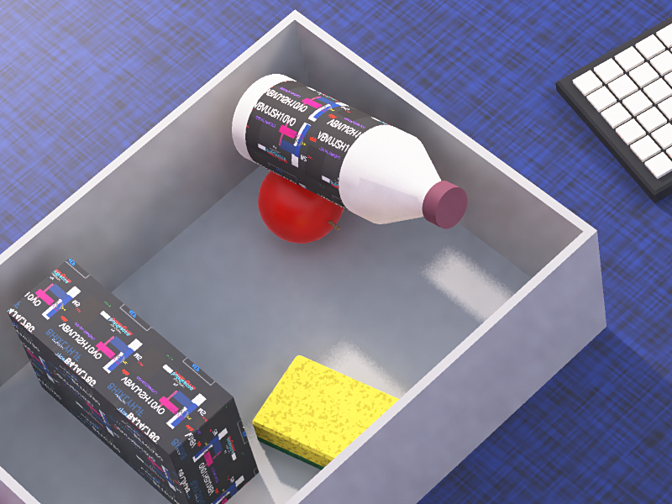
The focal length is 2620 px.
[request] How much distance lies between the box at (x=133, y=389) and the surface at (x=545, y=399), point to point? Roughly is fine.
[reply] 1 foot.
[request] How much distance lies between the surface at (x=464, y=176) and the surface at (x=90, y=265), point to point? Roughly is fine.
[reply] 1 foot.
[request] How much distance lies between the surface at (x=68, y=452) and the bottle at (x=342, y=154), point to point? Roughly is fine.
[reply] 1 foot.
